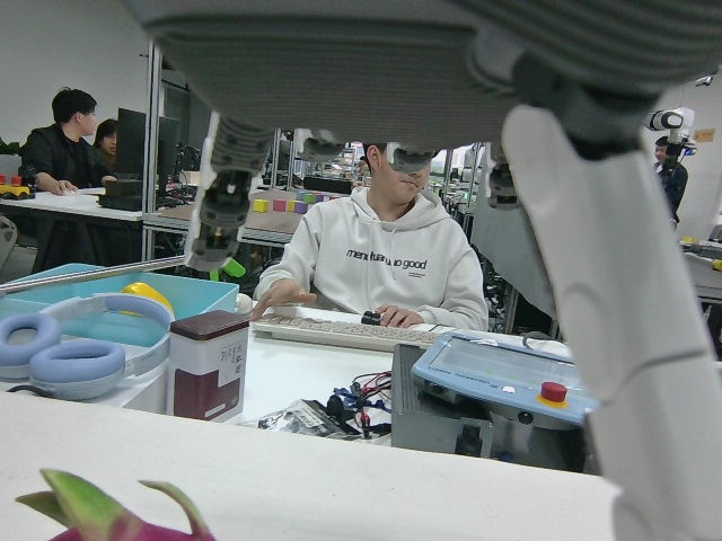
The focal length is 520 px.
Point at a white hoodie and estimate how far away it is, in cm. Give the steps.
Location: (414, 262)
Opposite edges: (292, 238), (480, 265)
Size in the image = √((480 − 292)² + (265 − 238)²) = 190 px
Real size ≈ 53.0 cm
Distance = focal length × real size / size in the image = 520 × 53.0 / 190 = 145.1 cm
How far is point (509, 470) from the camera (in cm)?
48.9
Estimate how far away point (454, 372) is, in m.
0.669
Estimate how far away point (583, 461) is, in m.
0.583
